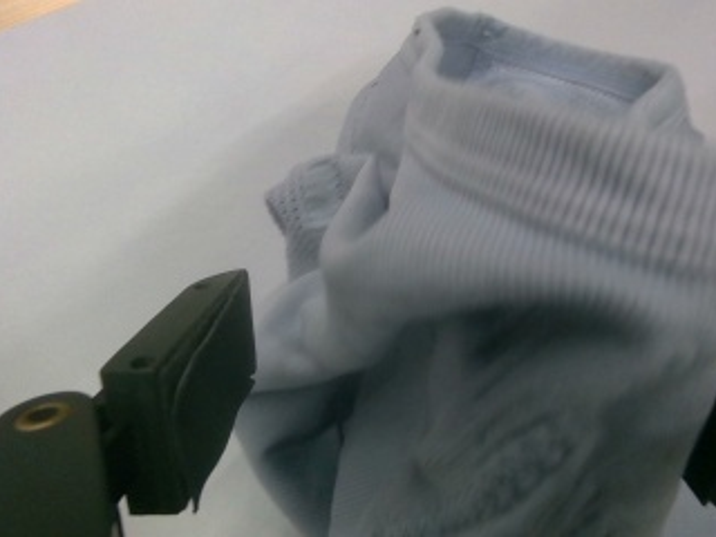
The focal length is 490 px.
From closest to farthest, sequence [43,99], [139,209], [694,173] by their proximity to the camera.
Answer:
[694,173] → [139,209] → [43,99]

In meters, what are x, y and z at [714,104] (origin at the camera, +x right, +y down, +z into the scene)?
(0.228, -0.105, 0.298)

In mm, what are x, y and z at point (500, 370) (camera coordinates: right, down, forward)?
(22, 16, 73)

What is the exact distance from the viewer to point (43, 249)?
21.5 cm

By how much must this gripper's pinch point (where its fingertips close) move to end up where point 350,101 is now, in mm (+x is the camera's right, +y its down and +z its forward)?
(-19, -100, 156)

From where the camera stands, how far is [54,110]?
0.811 ft

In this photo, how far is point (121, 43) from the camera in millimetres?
270

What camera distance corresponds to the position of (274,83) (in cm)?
26.8

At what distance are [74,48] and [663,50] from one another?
36.1cm

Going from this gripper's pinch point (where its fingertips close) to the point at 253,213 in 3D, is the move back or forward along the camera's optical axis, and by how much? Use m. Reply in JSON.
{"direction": "forward", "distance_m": 0.120}

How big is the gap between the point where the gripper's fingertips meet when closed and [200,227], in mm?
146

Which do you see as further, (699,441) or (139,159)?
(139,159)

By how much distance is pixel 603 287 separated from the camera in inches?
2.42

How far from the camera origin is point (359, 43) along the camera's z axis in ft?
0.947

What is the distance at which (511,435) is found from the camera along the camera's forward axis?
7.1cm

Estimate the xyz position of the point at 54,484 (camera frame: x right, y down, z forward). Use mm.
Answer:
(-33, 24, 55)

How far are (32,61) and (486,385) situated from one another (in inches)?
11.53

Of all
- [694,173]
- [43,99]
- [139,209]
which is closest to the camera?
[694,173]

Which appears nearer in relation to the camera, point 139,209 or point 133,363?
point 133,363

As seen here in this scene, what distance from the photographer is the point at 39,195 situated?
0.226m

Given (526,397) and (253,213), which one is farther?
(253,213)

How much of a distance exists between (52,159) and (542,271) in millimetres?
246

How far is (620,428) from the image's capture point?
0.067 meters

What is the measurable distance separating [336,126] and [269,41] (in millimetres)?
72

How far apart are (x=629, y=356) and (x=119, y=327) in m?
0.195

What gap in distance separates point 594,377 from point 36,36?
0.319 metres

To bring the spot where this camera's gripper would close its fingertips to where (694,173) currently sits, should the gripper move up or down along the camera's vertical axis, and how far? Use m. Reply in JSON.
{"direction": "up", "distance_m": 0.019}
